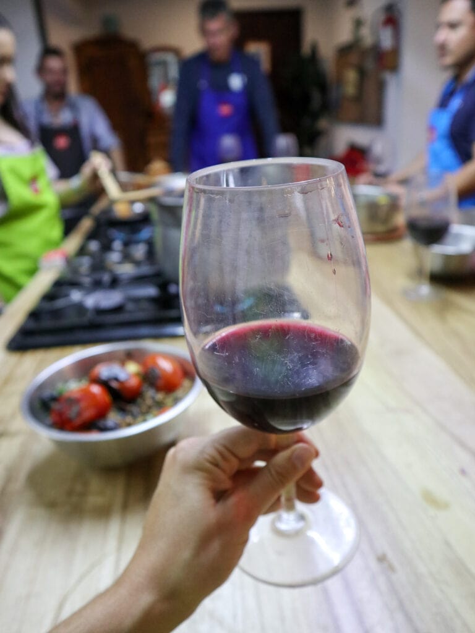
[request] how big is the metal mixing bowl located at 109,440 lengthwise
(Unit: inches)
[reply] 7.3 in
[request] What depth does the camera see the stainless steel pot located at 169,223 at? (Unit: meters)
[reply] 1.083 m
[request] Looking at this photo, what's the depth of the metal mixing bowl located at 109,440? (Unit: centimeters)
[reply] 67.1 cm
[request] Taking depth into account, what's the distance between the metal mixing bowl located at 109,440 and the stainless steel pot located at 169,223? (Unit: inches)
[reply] 19.5 in
